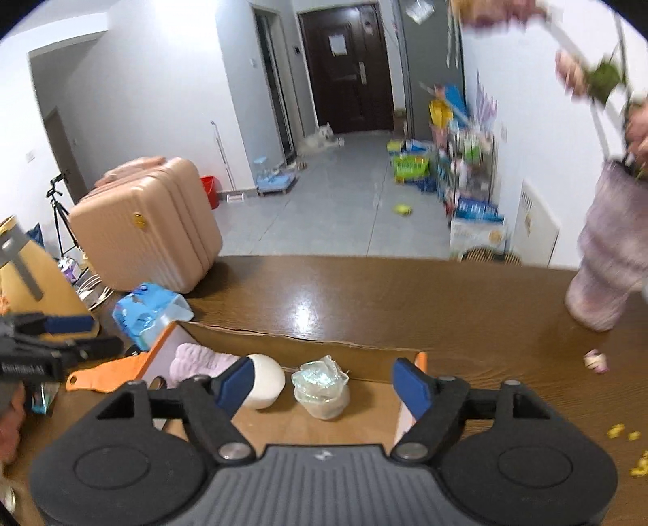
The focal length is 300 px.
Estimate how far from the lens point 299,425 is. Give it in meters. Its depth is about 0.317 meters.
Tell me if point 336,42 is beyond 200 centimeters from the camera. Yes
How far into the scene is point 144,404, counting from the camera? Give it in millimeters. 70 millimeters or so.
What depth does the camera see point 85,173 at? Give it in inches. That's 113.4 inches.
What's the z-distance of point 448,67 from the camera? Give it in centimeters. I'd say 190.2 centimeters.
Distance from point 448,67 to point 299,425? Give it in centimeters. roughly 284.2 centimeters
